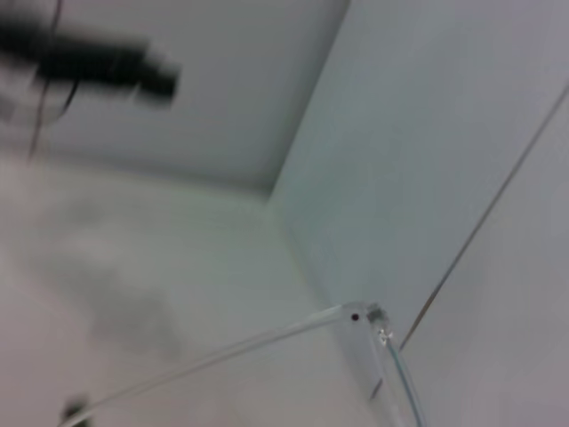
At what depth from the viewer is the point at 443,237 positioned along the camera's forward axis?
517 millimetres

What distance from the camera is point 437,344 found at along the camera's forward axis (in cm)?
50.5

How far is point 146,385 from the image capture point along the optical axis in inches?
19.30

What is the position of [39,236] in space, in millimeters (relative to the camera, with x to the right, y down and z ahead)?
(-274, 23, 594)

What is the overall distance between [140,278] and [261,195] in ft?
1.032

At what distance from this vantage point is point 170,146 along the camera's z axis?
82.5cm

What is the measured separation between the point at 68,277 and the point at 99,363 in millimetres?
112

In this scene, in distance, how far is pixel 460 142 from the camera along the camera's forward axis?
51.3 centimetres

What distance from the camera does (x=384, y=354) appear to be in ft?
1.850

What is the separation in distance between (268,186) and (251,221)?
0.115 meters

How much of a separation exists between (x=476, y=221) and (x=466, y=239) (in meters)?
0.019

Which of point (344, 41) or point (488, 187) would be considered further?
point (344, 41)

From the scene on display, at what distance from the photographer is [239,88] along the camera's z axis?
80.5cm

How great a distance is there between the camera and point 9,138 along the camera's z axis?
72.2 centimetres

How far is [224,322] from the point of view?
1.944 feet

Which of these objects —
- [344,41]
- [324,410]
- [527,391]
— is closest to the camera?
[527,391]

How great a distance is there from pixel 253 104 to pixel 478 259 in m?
0.465

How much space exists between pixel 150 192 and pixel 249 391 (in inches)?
13.49

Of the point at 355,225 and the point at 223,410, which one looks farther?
the point at 355,225

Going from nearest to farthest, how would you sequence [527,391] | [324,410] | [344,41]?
[527,391], [324,410], [344,41]

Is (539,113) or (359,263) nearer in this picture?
(539,113)

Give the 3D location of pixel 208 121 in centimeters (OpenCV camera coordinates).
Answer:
(-12.5, -14.3, 82.1)

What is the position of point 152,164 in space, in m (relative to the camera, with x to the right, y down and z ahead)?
(-0.210, -0.078, 0.823)
